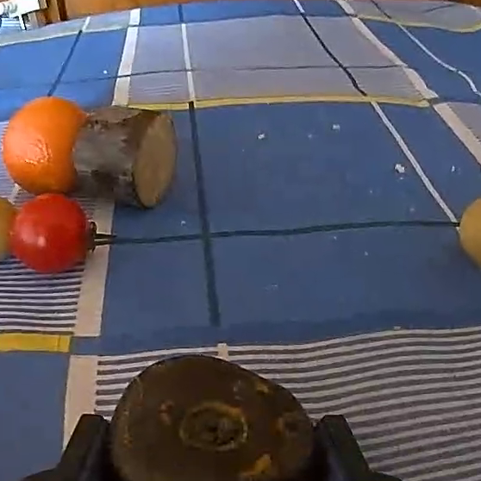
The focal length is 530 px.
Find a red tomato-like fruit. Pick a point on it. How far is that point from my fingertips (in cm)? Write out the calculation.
Where the fingertips would meet: pixel (210, 429), depth ≈ 13.1 cm
Red tomato-like fruit: pixel (49, 237), depth ≈ 15.5 cm
Ahead = object depth - fingertip depth = 15.5 - 13.1 = 2.4 cm
Right of the fingertips ≈ -4.8 cm
Down from the fingertips ≈ -5.1 cm
Straight-line distance = √(ahead² + right² + down²) = √(2.4² + (-4.8)² + (-5.1)²) = 7.4 cm
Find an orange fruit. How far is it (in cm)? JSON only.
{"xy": [40, 135], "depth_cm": 18.0}
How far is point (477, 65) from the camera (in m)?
0.31
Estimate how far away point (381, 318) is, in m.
0.15
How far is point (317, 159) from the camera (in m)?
0.22
